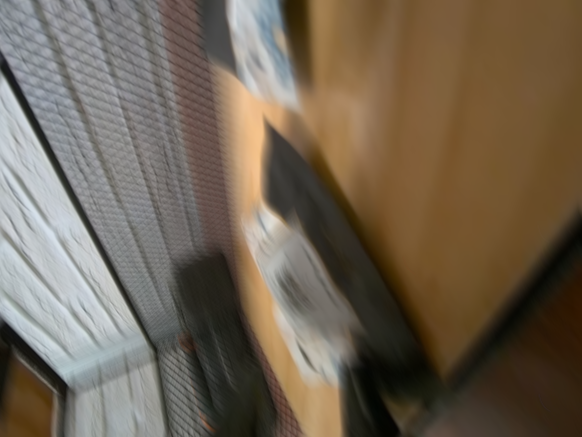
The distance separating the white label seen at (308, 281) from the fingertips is 3.3 cm.
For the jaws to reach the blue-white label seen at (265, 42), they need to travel 1.0 cm left, 9.5 cm up and 1.3 cm forward.
